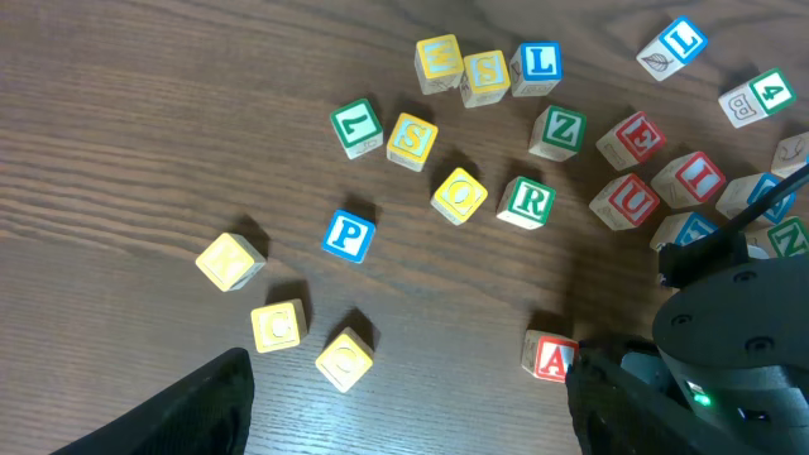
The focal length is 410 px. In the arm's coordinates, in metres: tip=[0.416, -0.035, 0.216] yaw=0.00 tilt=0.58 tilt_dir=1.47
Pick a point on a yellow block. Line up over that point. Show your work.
Yellow block: pixel (279, 317)
Spot straight below the gripper: (385, 305)
Gap right in the picture ≈ -0.074 m
Gap up in the picture ≈ -0.007 m
Picture right, in the arm's axes = (cos(yaw), sin(yaw)) = (cos(0.00), sin(0.00)) = (1.000, 0.000)
Picture up, in the arm's axes = (-sin(yaw), cos(yaw)) = (0.000, 1.000)
Move = gap right × picture right + gap up × picture up = -0.074 × (1.000, 0.000) + (-0.007) × (0.000, 1.000) = (-0.074, -0.007) m
New position = tip + move = (0.416, -0.035) + (-0.074, -0.007) = (0.342, -0.042) m
Length of the move = √((-0.074)² + (-0.007)²) = 0.074 m
Lined up before the move (within 0.02 m)? 0.074 ≥ 0.02, so no
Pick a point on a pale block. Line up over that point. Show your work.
Pale block: pixel (689, 181)
Spot straight below the gripper: (385, 305)
Gap right in the picture ≈ 0.225 m
Gap up in the picture ≈ 0.096 m
Picture right, in the arm's axes = (cos(yaw), sin(yaw)) = (cos(0.00), sin(0.00)) = (1.000, 0.000)
Picture up, in the arm's axes = (-sin(yaw), cos(yaw)) = (0.000, 1.000)
Move = gap right × picture right + gap up × picture up = 0.225 × (1.000, 0.000) + 0.096 × (0.000, 1.000) = (0.225, 0.096) m
New position = tip + move = (0.416, -0.035) + (0.225, 0.096) = (0.641, 0.061) m
Length of the move = √(0.225² + 0.096²) = 0.245 m
Lined up before the move (within 0.02 m)? 0.245 ≥ 0.02, so no
